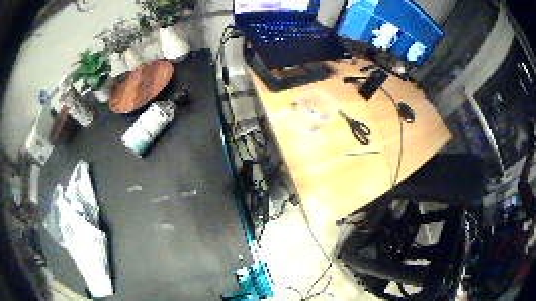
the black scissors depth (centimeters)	46.1
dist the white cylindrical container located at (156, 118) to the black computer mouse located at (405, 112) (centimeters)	93.6
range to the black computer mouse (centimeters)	54.9
